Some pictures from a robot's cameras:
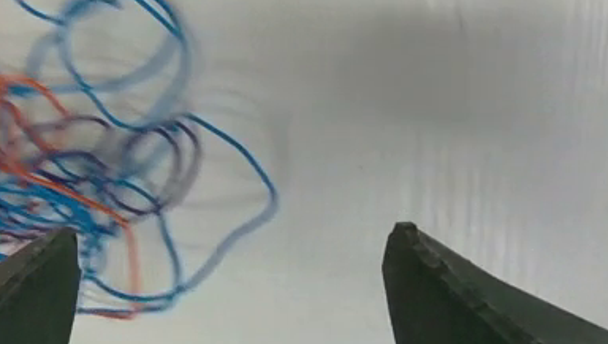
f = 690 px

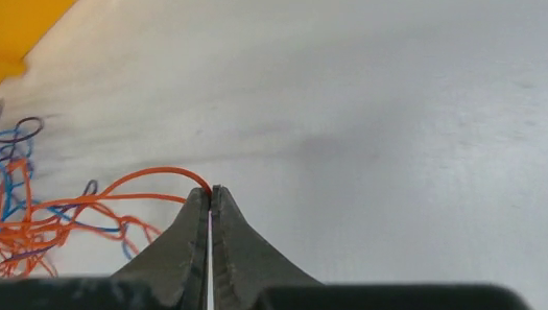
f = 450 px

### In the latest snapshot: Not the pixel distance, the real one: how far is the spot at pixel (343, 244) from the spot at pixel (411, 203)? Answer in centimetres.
4.1 cm.

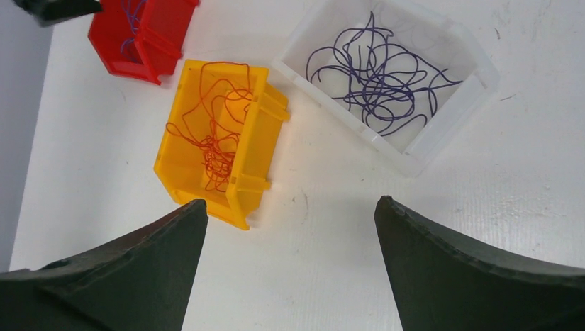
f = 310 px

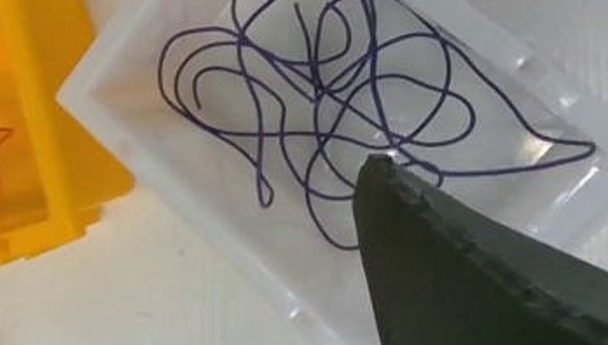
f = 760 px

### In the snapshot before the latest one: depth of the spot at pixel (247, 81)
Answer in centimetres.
34.3 cm.

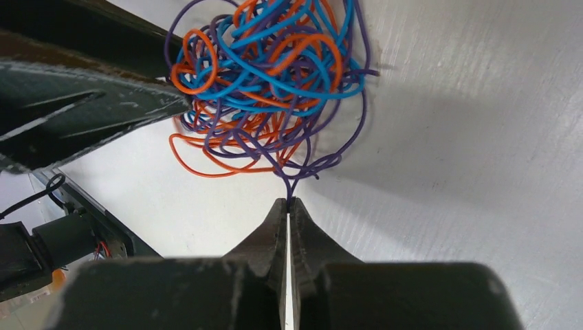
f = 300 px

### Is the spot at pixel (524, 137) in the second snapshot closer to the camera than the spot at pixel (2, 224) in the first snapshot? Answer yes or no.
Yes.

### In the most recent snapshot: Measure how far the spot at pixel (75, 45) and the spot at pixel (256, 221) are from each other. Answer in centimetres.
13.9 cm.

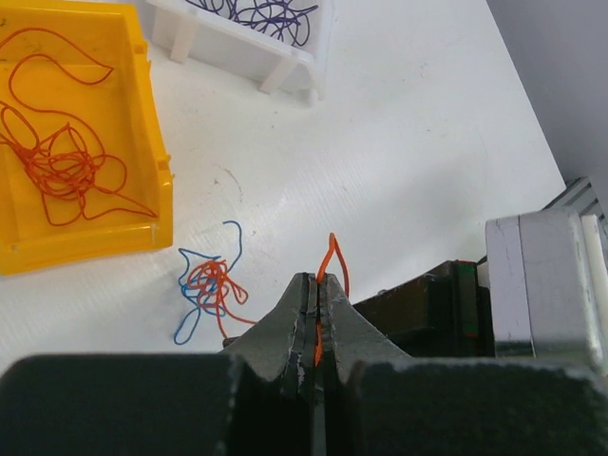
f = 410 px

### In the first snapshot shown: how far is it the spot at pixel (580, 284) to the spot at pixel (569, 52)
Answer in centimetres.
7.5 cm.

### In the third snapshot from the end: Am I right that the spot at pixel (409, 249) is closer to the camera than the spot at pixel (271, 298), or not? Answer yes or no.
Yes.

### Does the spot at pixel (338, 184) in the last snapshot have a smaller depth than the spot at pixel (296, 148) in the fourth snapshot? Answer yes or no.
No.

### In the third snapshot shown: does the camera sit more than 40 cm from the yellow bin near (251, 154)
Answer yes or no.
No.

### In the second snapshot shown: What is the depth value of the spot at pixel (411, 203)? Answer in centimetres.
24.1 cm.

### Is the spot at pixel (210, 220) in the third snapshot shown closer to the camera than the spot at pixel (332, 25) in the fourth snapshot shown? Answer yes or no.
No.

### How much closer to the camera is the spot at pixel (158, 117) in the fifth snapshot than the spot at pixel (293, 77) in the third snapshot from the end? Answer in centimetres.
19.6 cm.

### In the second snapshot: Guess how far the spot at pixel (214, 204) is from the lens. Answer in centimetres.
12.3 cm.

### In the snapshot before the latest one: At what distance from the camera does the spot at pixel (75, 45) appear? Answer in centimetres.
14.1 cm.

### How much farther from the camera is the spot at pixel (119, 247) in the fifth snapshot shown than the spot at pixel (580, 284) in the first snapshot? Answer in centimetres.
14.8 cm.

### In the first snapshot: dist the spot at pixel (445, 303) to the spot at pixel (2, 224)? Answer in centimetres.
23.7 cm.

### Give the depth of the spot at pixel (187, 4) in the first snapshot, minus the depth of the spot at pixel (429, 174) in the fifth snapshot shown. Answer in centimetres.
11.4 cm.

